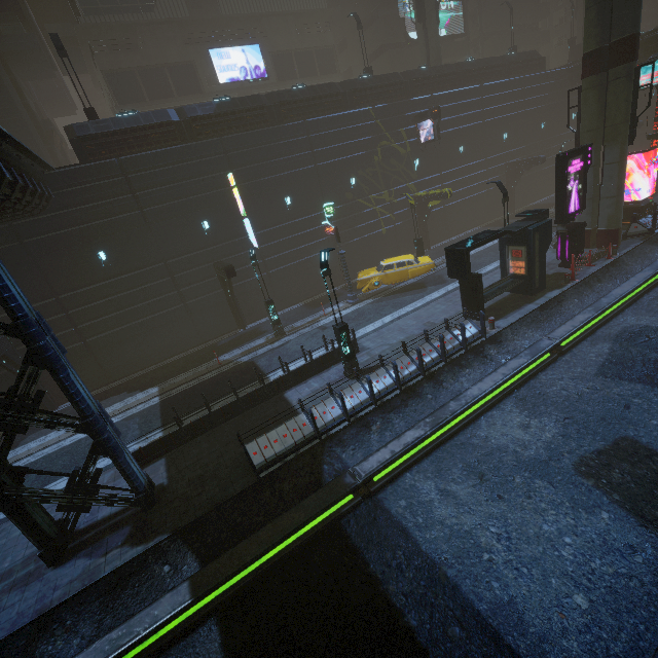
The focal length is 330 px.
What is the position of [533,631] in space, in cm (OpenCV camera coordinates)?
(401, 595, 647)

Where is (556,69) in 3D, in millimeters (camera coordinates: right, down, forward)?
(22950, -26162, 33156)

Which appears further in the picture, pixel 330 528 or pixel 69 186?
pixel 69 186

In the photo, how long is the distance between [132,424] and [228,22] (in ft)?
125

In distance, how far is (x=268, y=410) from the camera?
13.7 meters

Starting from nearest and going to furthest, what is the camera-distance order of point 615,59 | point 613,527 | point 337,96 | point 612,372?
1. point 613,527
2. point 612,372
3. point 615,59
4. point 337,96

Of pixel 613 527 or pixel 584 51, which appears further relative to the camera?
pixel 584 51

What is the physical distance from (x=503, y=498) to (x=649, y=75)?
1123 inches

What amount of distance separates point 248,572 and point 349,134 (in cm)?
2628

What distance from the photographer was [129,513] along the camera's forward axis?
10539 mm

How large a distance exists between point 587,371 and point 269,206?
2025cm

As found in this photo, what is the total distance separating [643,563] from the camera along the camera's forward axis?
6965mm

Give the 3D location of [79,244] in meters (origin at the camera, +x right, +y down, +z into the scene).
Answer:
(-14.03, -4.77, 18.52)

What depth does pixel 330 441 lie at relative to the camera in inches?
447

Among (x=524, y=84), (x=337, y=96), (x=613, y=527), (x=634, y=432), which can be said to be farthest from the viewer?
(x=524, y=84)

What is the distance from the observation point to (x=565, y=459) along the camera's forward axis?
375 inches

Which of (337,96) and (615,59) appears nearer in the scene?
(615,59)

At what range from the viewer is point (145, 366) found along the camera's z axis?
21672 mm

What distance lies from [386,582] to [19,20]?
46584mm

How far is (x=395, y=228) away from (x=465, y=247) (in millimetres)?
15270

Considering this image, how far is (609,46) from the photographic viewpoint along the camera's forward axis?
16.0m

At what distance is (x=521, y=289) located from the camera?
672 inches

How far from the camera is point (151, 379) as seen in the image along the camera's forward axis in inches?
774
